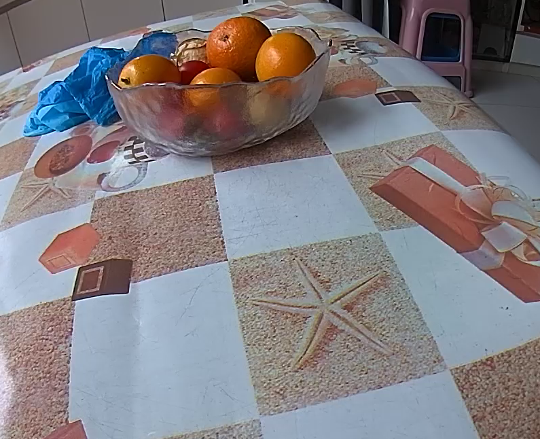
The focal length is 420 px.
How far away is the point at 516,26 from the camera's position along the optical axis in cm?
177.4

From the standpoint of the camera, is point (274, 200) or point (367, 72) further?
point (367, 72)

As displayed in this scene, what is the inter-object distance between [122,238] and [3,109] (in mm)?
335

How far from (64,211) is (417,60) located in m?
0.294

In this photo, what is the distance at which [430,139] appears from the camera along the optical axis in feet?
0.713

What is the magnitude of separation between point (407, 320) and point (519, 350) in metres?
0.042

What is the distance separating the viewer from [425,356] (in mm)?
121

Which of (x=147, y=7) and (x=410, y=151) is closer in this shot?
(x=410, y=151)

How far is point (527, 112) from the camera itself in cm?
156.4

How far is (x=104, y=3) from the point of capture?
131.2 centimetres

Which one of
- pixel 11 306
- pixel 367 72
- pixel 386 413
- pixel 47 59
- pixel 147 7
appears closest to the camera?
pixel 386 413

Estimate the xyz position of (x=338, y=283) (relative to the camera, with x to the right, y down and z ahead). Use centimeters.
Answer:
(2.5, 2.3, 14.9)

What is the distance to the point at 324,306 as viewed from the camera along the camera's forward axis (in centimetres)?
14.1

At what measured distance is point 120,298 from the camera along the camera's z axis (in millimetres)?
153

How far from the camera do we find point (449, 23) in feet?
4.776

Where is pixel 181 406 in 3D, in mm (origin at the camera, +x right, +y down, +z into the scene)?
(-29, 56, 117)

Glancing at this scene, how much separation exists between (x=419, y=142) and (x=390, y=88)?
0.075 m

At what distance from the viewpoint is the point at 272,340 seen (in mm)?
133

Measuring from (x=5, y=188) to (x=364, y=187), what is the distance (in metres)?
0.222

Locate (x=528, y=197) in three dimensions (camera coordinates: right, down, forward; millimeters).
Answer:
(122, -17, 175)

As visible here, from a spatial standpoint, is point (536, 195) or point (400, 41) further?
point (400, 41)

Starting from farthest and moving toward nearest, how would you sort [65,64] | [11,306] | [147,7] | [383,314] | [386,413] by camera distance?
[147,7] → [65,64] → [11,306] → [383,314] → [386,413]
